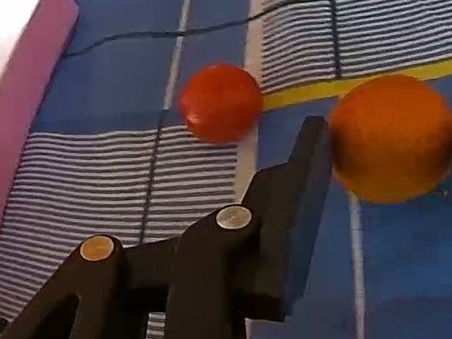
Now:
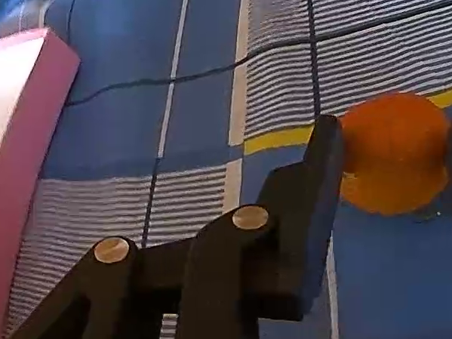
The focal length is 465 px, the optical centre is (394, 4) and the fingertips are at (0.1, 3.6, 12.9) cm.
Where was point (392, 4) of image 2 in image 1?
out of view
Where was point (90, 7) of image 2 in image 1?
out of view
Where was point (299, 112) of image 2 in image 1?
[319, 67]
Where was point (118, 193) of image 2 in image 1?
[119, 147]
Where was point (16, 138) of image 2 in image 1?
[9, 89]
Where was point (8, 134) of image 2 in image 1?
[1, 85]
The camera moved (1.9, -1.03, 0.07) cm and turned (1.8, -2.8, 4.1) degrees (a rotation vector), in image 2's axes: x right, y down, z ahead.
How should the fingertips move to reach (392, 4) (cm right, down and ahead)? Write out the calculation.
Match in image 1: out of view, so can't triangulate
Estimated depth ≈ 20.7 cm
Right of the camera = (x − centre x) × depth ÷ focal length = (392 − 394) × 20.7 ÷ 465 = -0.1 cm
Down from the camera = (y − centre y) × depth ÷ focal length = (4 − 4) × 20.7 ÷ 465 = 0.0 cm
From the fingertips = (right, down, depth) − fingertips = (-0.1, 0.0, 20.7) − (0.1, 3.6, 12.9) = (-0.2, -3.6, 7.8) cm
Between the fingers? no
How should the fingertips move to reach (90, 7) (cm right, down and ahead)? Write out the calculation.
Match in image 1: out of view, so can't triangulate
Estimated depth ≈ 26.1 cm
Right of the camera ≈ -20.2 cm
Down from the camera ≈ 0.1 cm
From the fingertips = (right, down, depth) − fingertips = (-20.2, 0.1, 26.1) − (0.1, 3.6, 12.9) = (-20.3, -3.5, 13.2) cm
Between the fingers? no
